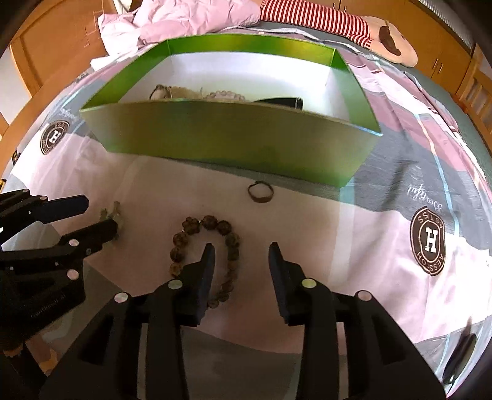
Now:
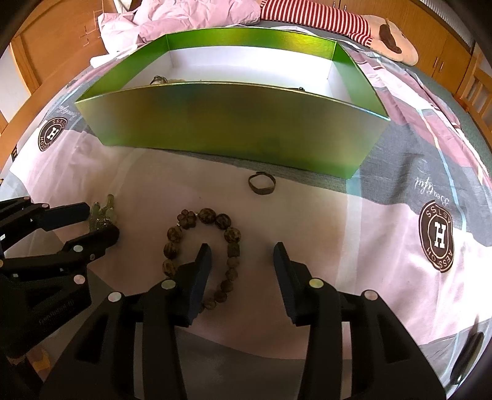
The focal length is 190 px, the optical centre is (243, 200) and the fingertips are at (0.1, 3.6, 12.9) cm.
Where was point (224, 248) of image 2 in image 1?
[225, 252]
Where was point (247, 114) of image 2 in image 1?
[247, 130]
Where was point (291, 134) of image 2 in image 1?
[288, 147]
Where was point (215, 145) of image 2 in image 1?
[217, 156]
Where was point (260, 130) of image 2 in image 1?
[259, 144]
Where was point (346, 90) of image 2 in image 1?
[343, 99]
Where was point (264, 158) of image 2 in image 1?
[262, 167]
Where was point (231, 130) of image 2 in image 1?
[232, 143]
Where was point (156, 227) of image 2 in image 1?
[161, 232]
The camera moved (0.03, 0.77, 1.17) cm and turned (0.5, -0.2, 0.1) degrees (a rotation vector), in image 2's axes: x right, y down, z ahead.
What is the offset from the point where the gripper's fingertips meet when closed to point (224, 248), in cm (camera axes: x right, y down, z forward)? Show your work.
In image 1: (225, 252)
Lens distortion: small
Corrected for the turn = (225, 252) rotated by (-0.5, 0.2, -0.1) degrees = (226, 254)
Disparity in y = 254 − 248 = 6 px, too small to triangulate
Depth ≈ 12.5 cm
Right of the camera ≈ -1.3 cm
Down from the camera ≈ 3.3 cm
From the fingertips = (right, down, depth) − fingertips = (-1.3, 3.3, 12.5) − (0.1, 3.6, 12.9) = (-1.4, -0.3, -0.4) cm
Would closing now pinch that exact spot? yes
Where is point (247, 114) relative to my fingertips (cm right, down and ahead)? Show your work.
In image 1: (247, 130)
Lens distortion: too large to triangulate
Depth ≈ 11.6 cm
Right of the camera ≈ 0.3 cm
Down from the camera ≈ -5.6 cm
From the fingertips = (right, down, depth) − fingertips = (0.3, -5.6, 11.6) − (0.1, 3.6, 12.9) = (0.2, -9.2, -1.3) cm
Would closing now pinch that exact spot? no
